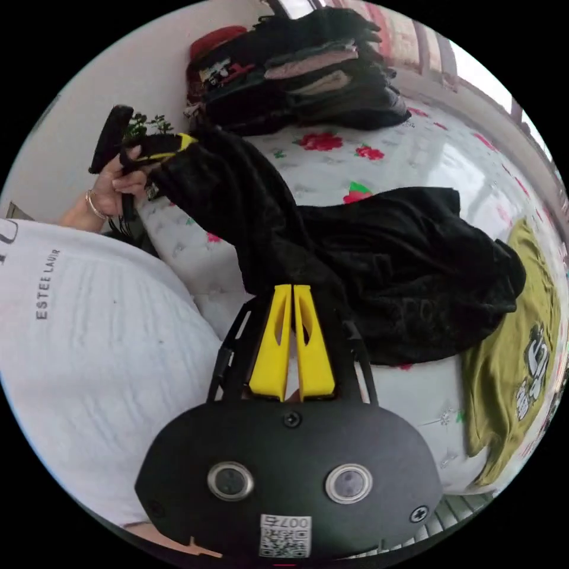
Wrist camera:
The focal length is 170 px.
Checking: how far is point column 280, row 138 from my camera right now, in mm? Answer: 467 millimetres
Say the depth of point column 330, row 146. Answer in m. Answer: 0.391 metres
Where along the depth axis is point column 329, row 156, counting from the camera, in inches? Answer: 14.8 inches
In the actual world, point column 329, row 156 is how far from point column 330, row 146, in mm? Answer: 70 millimetres
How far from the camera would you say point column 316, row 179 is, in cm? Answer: 35.6 centimetres
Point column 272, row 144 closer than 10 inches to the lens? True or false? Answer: false
